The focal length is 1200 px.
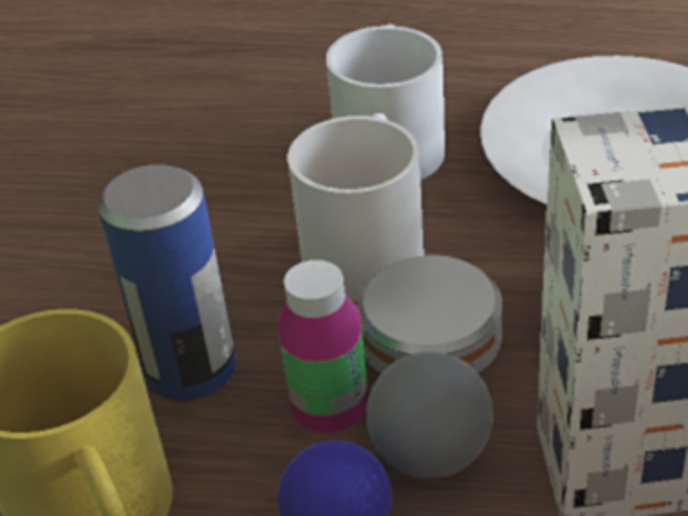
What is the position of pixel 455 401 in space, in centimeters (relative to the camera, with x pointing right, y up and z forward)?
(5.6, -7.2, 60.2)

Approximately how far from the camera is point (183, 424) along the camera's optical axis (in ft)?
2.250

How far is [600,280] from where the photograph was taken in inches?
19.62

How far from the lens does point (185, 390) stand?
2.257 ft

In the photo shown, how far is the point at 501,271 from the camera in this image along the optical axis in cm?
76.3

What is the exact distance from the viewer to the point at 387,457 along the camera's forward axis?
24.31 inches

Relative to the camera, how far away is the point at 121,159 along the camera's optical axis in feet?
2.909

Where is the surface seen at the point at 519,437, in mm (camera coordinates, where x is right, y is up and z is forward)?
(97, -100, 657)

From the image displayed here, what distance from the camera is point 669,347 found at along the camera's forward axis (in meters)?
0.528

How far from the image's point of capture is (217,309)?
670 millimetres

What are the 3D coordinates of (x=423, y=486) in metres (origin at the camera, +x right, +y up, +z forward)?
(0.042, -0.122, 0.637)

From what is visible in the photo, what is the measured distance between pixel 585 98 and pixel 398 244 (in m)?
0.246

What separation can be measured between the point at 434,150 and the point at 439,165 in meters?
0.018

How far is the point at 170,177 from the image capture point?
63.7 cm
